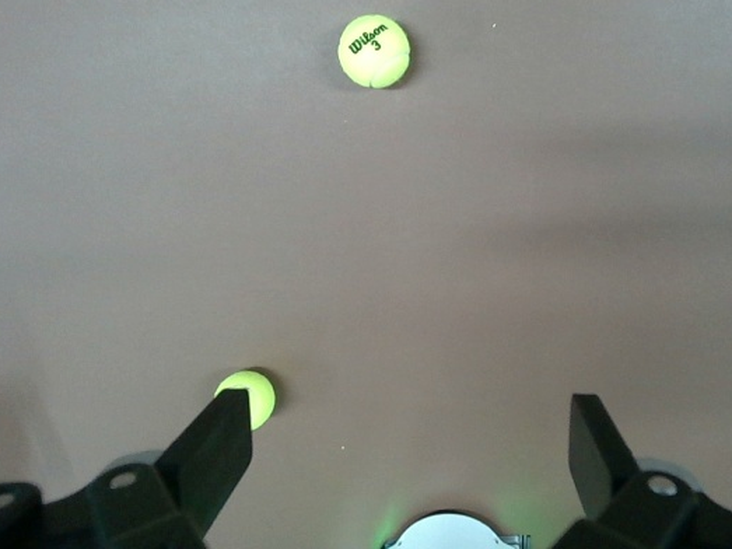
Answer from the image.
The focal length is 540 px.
would 60 centimeters of forward travel leave the gripper short of the tennis ball located at (374, 45)
(Y/N)
=> N
Find the gripper displacement, left-right and up-down in the camera view, that aligns it with the tennis ball located at (374, 45). I need it in centimeters.
=> 5.6 centimeters to the left; 19.2 centimeters up
